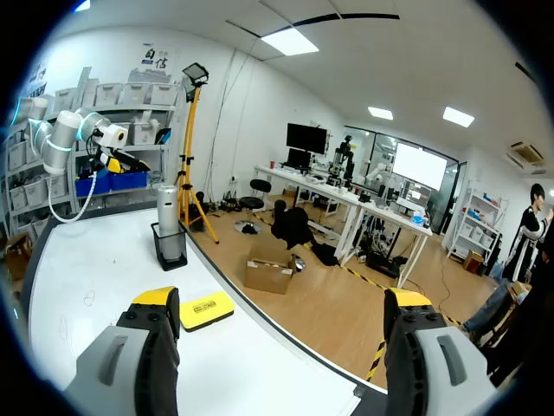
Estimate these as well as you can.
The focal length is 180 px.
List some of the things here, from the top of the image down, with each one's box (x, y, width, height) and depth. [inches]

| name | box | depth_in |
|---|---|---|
| white storage bin | [151, 83, 26, 23] | 49.7 |
| yellow tripod | [176, 86, 43, 158] | 66.2 |
| black monitor | [287, 123, 40, 31] | 92.4 |
| white storage bin | [132, 123, 26, 22] | 51.5 |
| black stool | [235, 179, 36, 55] | 89.3 |
| black mesh pen holder | [151, 221, 37, 50] | 14.4 |
| cardboard box | [244, 245, 50, 49] | 51.0 |

